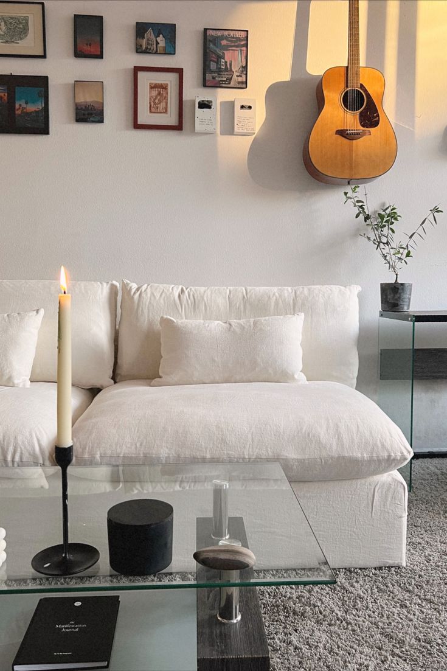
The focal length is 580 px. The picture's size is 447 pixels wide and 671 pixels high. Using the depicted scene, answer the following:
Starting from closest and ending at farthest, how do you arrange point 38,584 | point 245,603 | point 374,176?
point 38,584
point 245,603
point 374,176

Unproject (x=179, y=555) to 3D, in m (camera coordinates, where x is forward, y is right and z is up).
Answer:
(0.99, -0.08, -0.38)

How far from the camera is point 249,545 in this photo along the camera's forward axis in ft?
3.36

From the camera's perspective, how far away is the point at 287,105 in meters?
2.63

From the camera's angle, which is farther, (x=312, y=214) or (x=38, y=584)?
(x=312, y=214)

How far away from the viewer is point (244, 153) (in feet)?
8.65

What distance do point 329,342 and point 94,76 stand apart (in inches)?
61.4

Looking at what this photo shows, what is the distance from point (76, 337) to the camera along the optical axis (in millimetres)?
2223

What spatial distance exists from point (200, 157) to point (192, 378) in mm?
1100

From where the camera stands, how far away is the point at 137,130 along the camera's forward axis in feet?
8.51

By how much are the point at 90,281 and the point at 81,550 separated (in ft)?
5.73

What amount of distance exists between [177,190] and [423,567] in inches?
72.0

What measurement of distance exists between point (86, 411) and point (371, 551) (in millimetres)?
963

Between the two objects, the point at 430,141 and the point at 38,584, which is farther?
the point at 430,141

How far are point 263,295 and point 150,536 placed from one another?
1490mm

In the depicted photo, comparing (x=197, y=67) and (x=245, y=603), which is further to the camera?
(x=197, y=67)

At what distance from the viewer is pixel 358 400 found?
186cm

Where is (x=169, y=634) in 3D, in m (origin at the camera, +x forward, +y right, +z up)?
(1.00, -0.09, -0.52)

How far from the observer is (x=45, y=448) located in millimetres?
1597

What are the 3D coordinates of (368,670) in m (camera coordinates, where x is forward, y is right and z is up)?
(1.23, 0.31, -0.72)

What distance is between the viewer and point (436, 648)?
4.30 feet

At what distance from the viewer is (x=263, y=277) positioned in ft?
8.87

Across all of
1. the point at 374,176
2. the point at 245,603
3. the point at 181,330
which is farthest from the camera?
the point at 374,176
